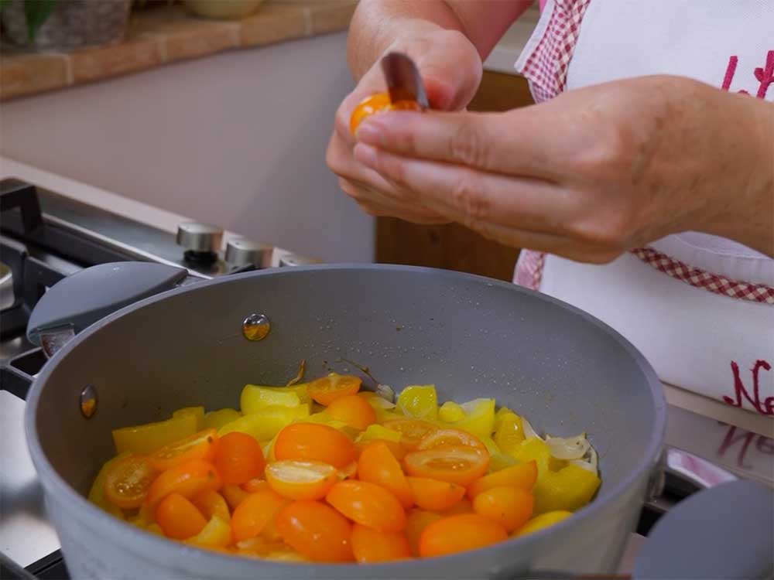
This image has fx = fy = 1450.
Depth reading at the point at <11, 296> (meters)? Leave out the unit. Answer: 0.831
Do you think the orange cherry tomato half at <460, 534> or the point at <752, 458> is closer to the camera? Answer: orange cherry tomato half at <460, 534>
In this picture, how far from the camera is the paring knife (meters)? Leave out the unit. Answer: 0.586
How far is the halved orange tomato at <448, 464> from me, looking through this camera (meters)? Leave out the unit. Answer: 0.589
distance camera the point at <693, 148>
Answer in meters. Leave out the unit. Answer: 0.581
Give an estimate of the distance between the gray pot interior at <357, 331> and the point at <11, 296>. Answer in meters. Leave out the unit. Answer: 0.257
